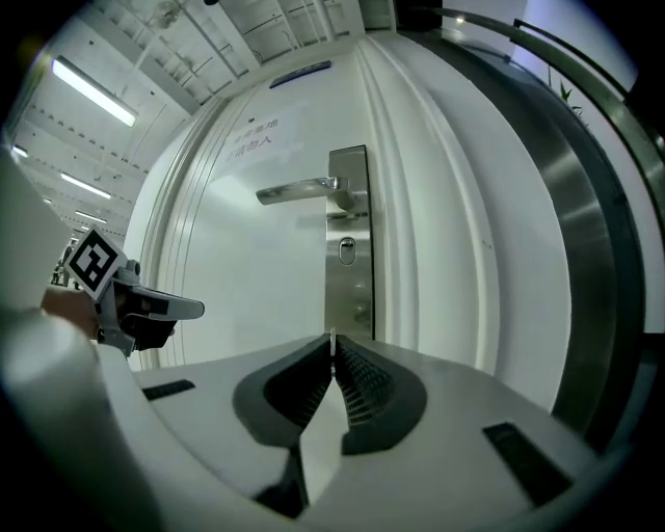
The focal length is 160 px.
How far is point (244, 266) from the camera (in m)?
0.281
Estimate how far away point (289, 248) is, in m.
0.259
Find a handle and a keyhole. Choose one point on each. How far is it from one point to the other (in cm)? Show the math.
Handle: pixel (301, 190), depth ≈ 19.2 cm
Keyhole: pixel (345, 247), depth ≈ 22.5 cm
Offset across the image ≈ 9.3 cm
Depth offset = 22.5 - 19.2 = 3.3 cm
Total distance = √(offset across the image² + depth offset²) = √(9.3² + 3.3²) = 9.9 cm
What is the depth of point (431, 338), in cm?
14.9
